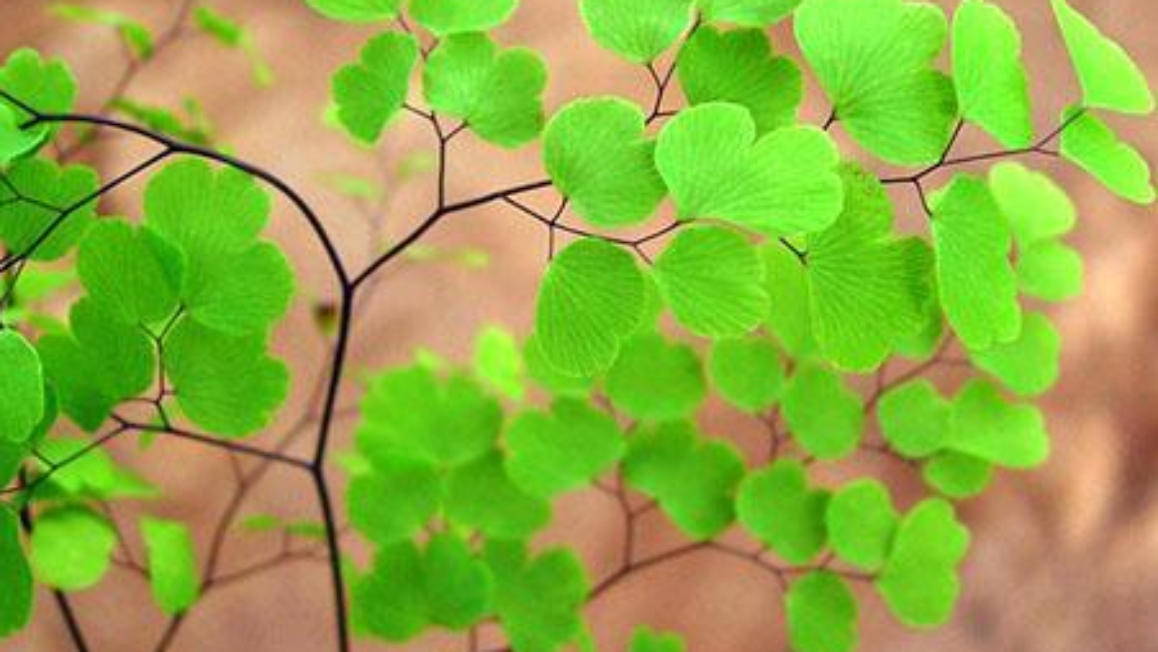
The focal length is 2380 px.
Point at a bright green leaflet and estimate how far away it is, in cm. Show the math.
Location: (864, 278)
Edges: (864, 170), (864, 368)
Size in the image = 368 - 170 = 198 px
Physical size ≈ 1.4 cm
Depth = focal length * physical size / size in the image = 2380 * 1.4 / 198 = 16.8 cm
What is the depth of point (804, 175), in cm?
16.3
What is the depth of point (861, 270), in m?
0.17
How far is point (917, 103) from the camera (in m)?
0.17
